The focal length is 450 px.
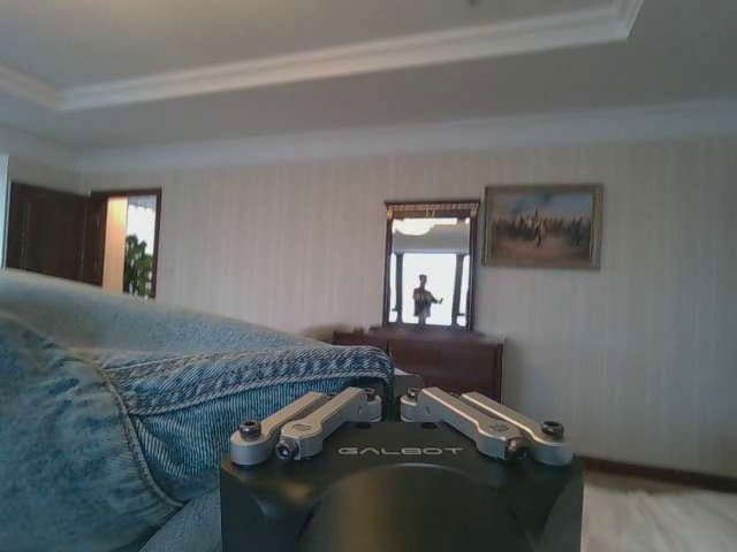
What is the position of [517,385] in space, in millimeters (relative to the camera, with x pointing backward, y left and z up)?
(-3278, -1130, -788)

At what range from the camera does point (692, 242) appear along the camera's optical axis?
116.71 inches

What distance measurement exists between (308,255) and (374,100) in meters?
1.394

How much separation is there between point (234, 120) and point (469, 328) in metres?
2.476

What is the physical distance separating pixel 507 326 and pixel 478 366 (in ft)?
1.867

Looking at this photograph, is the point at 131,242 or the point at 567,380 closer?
the point at 567,380

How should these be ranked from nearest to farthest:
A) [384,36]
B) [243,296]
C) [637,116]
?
[384,36] < [637,116] < [243,296]

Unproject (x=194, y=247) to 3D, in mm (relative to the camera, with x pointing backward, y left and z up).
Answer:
(-4258, 1597, 288)

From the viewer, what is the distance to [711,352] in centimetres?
290.1

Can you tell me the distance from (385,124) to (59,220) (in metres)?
3.341

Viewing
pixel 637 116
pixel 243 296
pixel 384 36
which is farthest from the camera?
pixel 243 296

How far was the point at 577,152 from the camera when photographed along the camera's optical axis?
10.558 feet

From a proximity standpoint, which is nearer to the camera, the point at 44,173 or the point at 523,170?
the point at 523,170

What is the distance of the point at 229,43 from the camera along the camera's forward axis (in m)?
2.702

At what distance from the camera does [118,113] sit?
11.606 feet

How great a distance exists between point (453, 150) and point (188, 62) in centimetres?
198.4

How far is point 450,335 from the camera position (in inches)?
123.11

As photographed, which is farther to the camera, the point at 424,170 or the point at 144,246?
the point at 144,246

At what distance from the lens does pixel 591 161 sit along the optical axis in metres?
3.187

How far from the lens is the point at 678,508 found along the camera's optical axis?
3.981 feet

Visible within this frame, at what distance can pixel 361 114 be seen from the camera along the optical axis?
3.416m

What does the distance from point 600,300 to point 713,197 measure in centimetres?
96.9

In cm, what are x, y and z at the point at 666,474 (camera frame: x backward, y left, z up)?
(-293.7, -200.0, -129.8)
